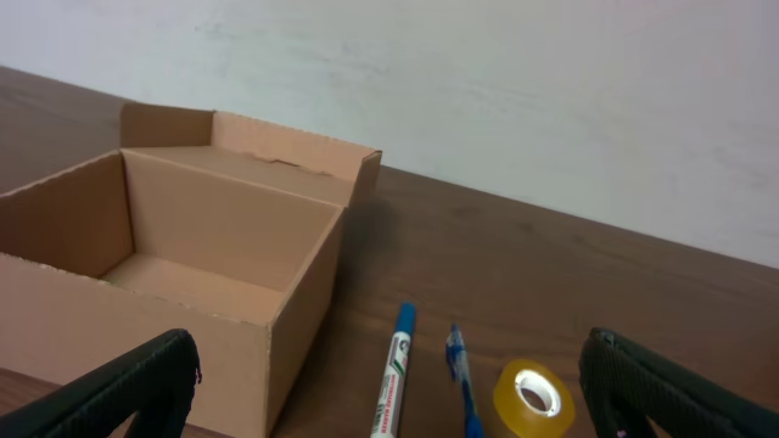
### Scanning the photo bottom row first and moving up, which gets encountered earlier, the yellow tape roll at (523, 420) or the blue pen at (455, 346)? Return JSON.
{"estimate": "the yellow tape roll"}

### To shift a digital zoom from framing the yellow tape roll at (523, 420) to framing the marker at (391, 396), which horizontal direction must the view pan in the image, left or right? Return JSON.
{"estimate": "left"}

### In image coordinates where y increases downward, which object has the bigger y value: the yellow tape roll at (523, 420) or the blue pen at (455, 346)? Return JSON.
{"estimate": "the yellow tape roll"}

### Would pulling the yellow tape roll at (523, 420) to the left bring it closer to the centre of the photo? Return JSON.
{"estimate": "yes"}

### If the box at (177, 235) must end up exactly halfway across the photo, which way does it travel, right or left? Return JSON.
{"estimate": "right"}

